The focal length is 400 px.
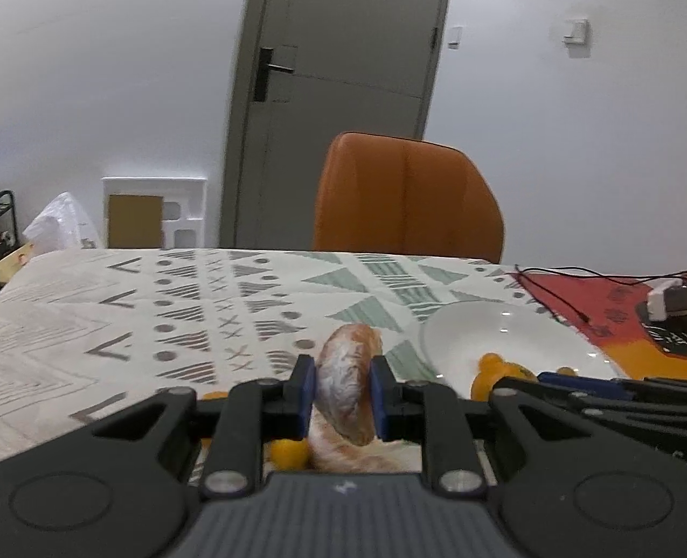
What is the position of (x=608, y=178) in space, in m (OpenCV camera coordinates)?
(0.709, -0.264, 0.876)

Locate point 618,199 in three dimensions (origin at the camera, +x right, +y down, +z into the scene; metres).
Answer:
(0.718, -0.205, 0.852)

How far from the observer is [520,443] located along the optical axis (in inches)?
2.71

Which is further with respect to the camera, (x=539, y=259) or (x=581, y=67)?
(x=539, y=259)

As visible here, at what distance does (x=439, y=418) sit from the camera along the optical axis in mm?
85

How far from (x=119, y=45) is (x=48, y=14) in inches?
15.67

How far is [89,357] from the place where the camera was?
0.922 ft

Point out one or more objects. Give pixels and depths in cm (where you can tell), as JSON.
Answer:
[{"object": "black cable", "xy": [559, 298]}, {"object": "patterned cloth", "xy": [133, 320], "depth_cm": 34.1}, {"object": "charger", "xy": [672, 301], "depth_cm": 52.7}, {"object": "orange chair", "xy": [406, 201], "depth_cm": 86.3}]

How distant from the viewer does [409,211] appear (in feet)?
2.858

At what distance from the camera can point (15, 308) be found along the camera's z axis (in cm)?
30.9

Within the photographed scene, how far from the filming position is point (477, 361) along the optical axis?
0.372m

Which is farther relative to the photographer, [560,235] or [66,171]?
[66,171]

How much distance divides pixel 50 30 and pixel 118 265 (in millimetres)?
1503

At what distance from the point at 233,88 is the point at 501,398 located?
65.06 inches

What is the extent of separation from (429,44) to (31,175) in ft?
6.196

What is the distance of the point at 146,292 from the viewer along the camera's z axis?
392 mm

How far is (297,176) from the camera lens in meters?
1.705

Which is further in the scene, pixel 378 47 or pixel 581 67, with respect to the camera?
pixel 378 47
